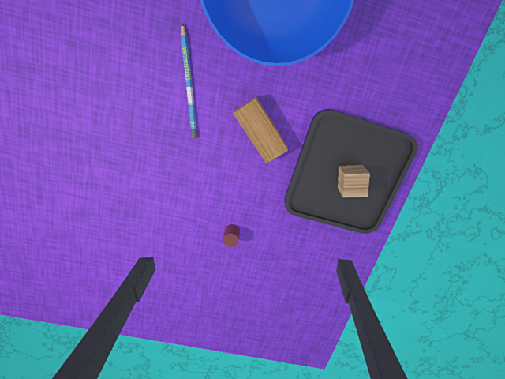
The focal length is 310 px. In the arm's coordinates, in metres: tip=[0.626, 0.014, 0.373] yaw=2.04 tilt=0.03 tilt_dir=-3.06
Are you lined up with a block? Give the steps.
Block: at (260, 129)
Spot straight below the gripper: (259, 127)
Offset right in the picture ≈ 0.002 m
Offset up in the picture ≈ -0.002 m
Picture right, in the arm's axes = (cos(yaw), sin(yaw)) = (cos(2.04), sin(2.04)) = (-0.452, 0.892)
Picture up, in the arm's axes = (-sin(yaw), cos(yaw)) = (-0.892, -0.452)
Move = offset right · picture right + offset up · picture up = 0.002 · (-0.452, 0.892) + (-0.002) · (-0.892, -0.452) = (0.001, 0.003) m
Target = tip + move = (0.626, 0.014) + (0.001, 0.003) = (0.627, 0.017) m
Distance to move = √(0.001² + 0.003²) = 0.003 m
Lined up (within 0.02 m)? 0.003 < 0.02, so yes
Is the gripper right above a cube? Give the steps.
Cube: at (353, 181)
Spot straight below the gripper: (259, 127)
Offset right in the picture ≈ 0.135 m
Offset up in the picture ≈ -0.071 m
Picture right, in the arm's axes = (cos(yaw), sin(yaw)) = (cos(2.04), sin(2.04)) = (-0.452, 0.892)
Picture up, in the arm's axes = (-sin(yaw), cos(yaw)) = (-0.892, -0.452)
Move = offset right · picture right + offset up · picture up = 0.135 · (-0.452, 0.892) + (-0.071) · (-0.892, -0.452) = (0.002, 0.153) m
Target = tip + move = (0.626, 0.014) + (0.002, 0.153) = (0.628, 0.167) m
Distance to move = √(0.002² + 0.153²) = 0.153 m
Lined up (within 0.02 m)? 0.153 ≥ 0.02, so no
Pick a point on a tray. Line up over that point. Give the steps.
Tray: at (348, 148)
Spot straight below the gripper: (259, 127)
Offset right in the picture ≈ 0.130 m
Offset up in the picture ≈ -0.032 m
Picture right, in the arm's axes = (cos(yaw), sin(yaw)) = (cos(2.04), sin(2.04)) = (-0.452, 0.892)
Picture up, in the arm's axes = (-sin(yaw), cos(yaw)) = (-0.892, -0.452)
Move = offset right · picture right + offset up · picture up = 0.130 · (-0.452, 0.892) + (-0.032) · (-0.892, -0.452) = (-0.030, 0.130) m
Target = tip + move = (0.626, 0.014) + (-0.030, 0.130) = (0.596, 0.144) m
Distance to move = √((-0.030)² + 0.130²) = 0.133 m
Lined up to begin with (within 0.02 m)? 0.133 ≥ 0.02, so no
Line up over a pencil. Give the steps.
Pencil: at (188, 82)
Spot straight below the gripper: (259, 127)
Offset right in the picture ≈ -0.093 m
Offset up in the picture ≈ 0.055 m
Picture right, in the arm's axes = (cos(yaw), sin(yaw)) = (cos(2.04), sin(2.04)) = (-0.452, 0.892)
Picture up, in the arm's axes = (-sin(yaw), cos(yaw)) = (-0.892, -0.452)
Move = offset right · picture right + offset up · picture up = -0.093 · (-0.452, 0.892) + 0.055 · (-0.892, -0.452) = (-0.007, -0.108) m
Target = tip + move = (0.626, 0.014) + (-0.007, -0.108) = (0.619, -0.094) m
Distance to move = √((-0.007)² + (-0.108)²) = 0.108 m
Lined up to begin with (within 0.02 m)? 0.108 ≥ 0.02, so no
